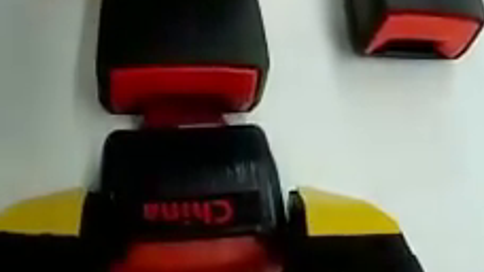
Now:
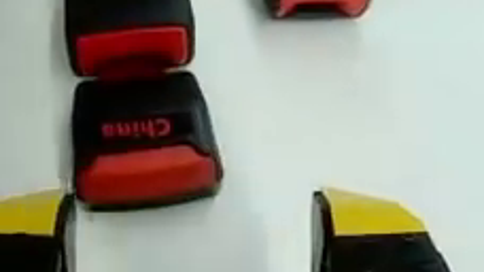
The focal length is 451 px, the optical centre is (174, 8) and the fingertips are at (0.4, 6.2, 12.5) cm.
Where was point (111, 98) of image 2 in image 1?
[154, 156]
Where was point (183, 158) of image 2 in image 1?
[247, 248]
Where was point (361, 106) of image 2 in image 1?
[453, 170]
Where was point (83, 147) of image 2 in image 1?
[119, 224]
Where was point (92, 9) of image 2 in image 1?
[131, 36]
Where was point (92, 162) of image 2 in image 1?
[124, 246]
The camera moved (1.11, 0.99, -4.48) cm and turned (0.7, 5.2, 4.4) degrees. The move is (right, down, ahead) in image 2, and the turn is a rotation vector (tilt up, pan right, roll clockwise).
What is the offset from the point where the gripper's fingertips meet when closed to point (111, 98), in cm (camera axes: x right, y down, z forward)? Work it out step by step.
Same point in image 1: (154, 156)
Lens distortion: small
Corrected for the turn = (154, 156) rotated by (-0.7, -5.2, -4.4) degrees = (124, 166)
Parallax in y = 166 − 98 = 68 px
Pixels from centre = 166 − 8 = 158 px
Depth = (focal length × move down − pixels from centre × move ahead) / parallax = (451 × 0.99 − 158 × (-4.48)) / 68 = (446.49 − (-707.84)) / 68 = 1154.33 / 68 = 17.0 cm
Right of the camera = (x − centre x) × depth / focal length = (111 − 174) × 17.0 / 451 = -2.4 cm
Down from the camera = (y − centre y) × depth / focal length = (98 − 8) × 17.0 / 451 = 3.4 cm
Offset = (right, down, depth) − fingertips = (-2.4, 3.4, 17.0) − (0.4, 6.2, 12.5) = (-2.8, -2.8, 4.5) cm
Between the fingers? no
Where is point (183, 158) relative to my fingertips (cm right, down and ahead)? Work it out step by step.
Same point in image 1: (247, 248)
Lens distortion: too large to triangulate
Estimated depth ≈ 15.3 cm
Right of the camera ≈ 0.3 cm
Down from the camera ≈ 5.3 cm
Offset = (right, down, depth) − fingertips = (0.3, 5.3, 15.3) − (0.4, 6.2, 12.5) = (-0.1, -0.9, 2.8) cm
Between the fingers? no
